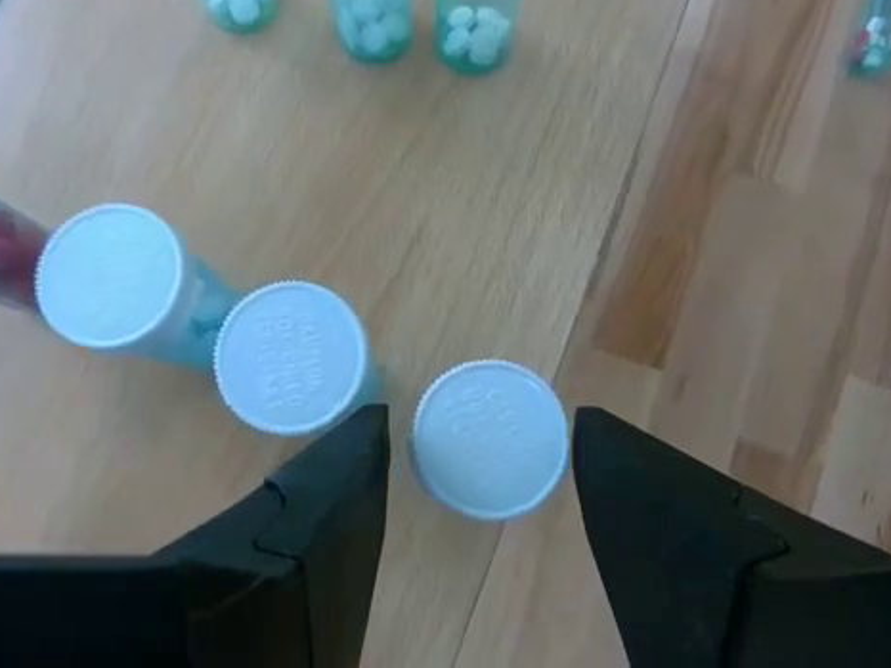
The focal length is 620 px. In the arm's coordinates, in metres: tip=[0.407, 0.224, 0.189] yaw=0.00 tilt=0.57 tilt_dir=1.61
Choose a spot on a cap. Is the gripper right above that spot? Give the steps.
Cap: pixel (490, 439)
Where the gripper would land: (493, 436)
Gap right in the picture ≈ -0.001 m
Gap up in the picture ≈ -0.001 m
Picture right, in the arm's axes = (cos(yaw), sin(yaw)) = (cos(0.00), sin(0.00)) = (1.000, 0.000)
Picture up, in the arm's axes = (-sin(yaw), cos(yaw)) = (0.000, 1.000)
Move = gap right × picture right + gap up × picture up = -0.001 × (1.000, 0.000) + (-0.001) × (0.000, 1.000) = (-0.001, -0.001) m
Goal = tip + move = (0.407, 0.224) + (-0.001, -0.001) = (0.406, 0.223) m
Length of the move = √((-0.001)² + (-0.001)²) = 0.001 m
Lined up (within 0.02 m)? 0.001 < 0.02, so yes
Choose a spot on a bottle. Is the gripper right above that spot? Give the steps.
Bottle: pixel (473, 54)
Where the gripper would land: (493, 436)
Gap right in the picture ≈ -0.001 m
Gap up in the picture ≈ 0.109 m
Picture right, in the arm's axes = (cos(yaw), sin(yaw)) = (cos(0.00), sin(0.00)) = (1.000, 0.000)
Picture up, in the arm's axes = (-sin(yaw), cos(yaw)) = (0.000, 1.000)
Move = gap right × picture right + gap up × picture up = -0.001 × (1.000, 0.000) + 0.109 × (0.000, 1.000) = (-0.001, 0.109) m
Goal = tip + move = (0.407, 0.224) + (-0.001, 0.109) = (0.406, 0.333) m
Length of the move = √((-0.001)² + 0.109²) = 0.109 m
Lined up (within 0.02 m)? 0.109 ≥ 0.02, so no
